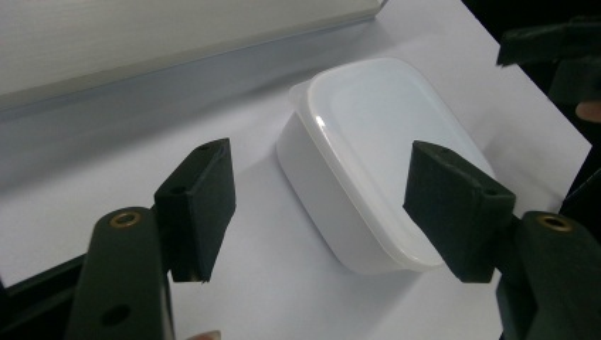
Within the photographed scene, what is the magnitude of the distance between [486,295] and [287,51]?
10.34 inches

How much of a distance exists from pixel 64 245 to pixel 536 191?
0.433 meters

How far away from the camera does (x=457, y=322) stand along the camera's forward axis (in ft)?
0.738

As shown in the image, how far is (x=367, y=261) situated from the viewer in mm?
177

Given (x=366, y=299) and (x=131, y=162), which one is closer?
(x=131, y=162)

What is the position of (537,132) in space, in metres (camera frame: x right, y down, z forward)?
(0.319, -0.051, 0.411)

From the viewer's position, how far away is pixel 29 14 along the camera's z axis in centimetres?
17.0

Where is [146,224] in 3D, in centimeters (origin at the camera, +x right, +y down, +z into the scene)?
(-3.5, 1.2, 6.9)

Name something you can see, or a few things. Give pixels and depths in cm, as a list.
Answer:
- tub (369, 157): 16.6 cm

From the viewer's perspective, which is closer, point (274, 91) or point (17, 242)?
point (17, 242)

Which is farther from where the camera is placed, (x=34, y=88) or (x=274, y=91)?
(x=274, y=91)

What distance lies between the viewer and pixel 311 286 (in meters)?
0.188

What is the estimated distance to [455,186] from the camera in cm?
8.4

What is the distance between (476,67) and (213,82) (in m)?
0.364

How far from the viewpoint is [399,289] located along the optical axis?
0.215 meters

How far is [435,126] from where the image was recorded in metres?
0.203

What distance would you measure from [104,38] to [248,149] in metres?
0.108

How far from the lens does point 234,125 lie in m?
0.213
